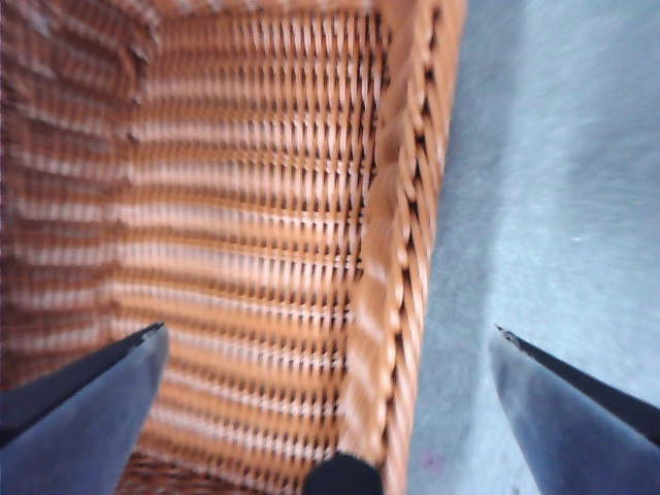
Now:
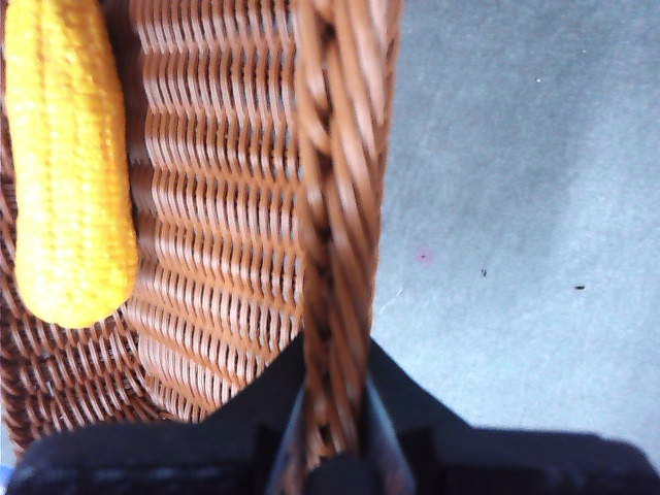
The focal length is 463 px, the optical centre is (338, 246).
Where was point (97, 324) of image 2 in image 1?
out of view
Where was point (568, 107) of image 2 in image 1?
[622, 274]
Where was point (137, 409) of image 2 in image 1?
out of view
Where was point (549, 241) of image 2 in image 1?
hidden
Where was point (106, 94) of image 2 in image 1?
out of view
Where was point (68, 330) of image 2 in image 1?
out of view
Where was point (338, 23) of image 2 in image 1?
moved
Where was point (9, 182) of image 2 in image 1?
out of view
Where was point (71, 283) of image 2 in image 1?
out of view
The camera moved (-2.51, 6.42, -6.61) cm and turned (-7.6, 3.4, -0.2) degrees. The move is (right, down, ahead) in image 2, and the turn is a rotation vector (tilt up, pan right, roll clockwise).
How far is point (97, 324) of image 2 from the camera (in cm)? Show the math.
Match in image 1: out of view, so can't triangulate
Depth ≈ 23.0 cm
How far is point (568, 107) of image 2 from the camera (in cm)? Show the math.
Match in image 1: (622, 274)
Lens distortion: small
Corrected for the turn = (622, 274) rotated by (7.6, -3.4, 0.2) degrees = (586, 213)
Parallax in y = 213 − 107 = 106 px
Pixels from centre = 213 − 246 = -33 px
Depth = (focal length × move down − pixels from centre × move ahead) / parallax = (463 × 6.42 − (-33) × (-6.61)) / 106 = (2972.46 − 218.13) / 106 = 2754.33 / 106 = 26.0 cm
